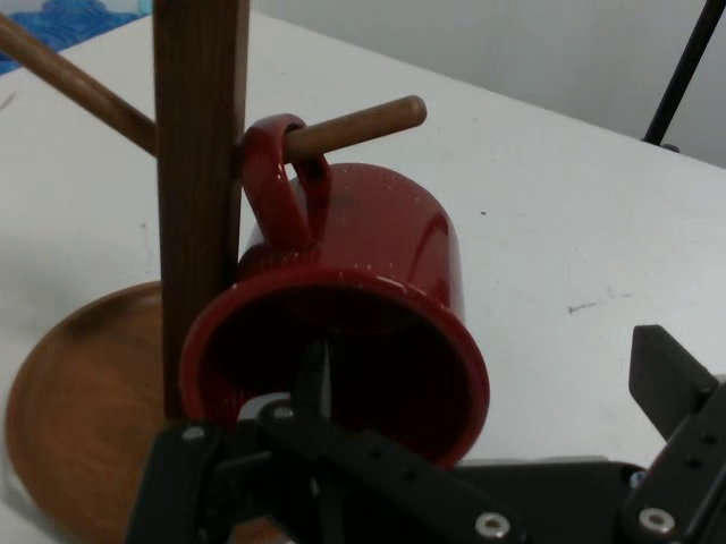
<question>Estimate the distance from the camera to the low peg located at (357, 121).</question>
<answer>approximately 20.7 centimeters</answer>
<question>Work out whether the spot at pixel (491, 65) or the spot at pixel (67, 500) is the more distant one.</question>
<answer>the spot at pixel (491, 65)</answer>
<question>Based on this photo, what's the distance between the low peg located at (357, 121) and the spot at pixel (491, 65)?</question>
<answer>approximately 86.4 centimeters</answer>
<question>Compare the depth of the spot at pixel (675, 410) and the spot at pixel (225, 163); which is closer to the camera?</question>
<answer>the spot at pixel (675, 410)</answer>
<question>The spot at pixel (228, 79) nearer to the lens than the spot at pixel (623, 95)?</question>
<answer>yes</answer>
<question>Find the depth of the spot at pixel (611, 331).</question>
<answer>approximately 40.7 centimeters</answer>
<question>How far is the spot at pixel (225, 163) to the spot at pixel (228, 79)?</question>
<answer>approximately 2.7 centimeters</answer>
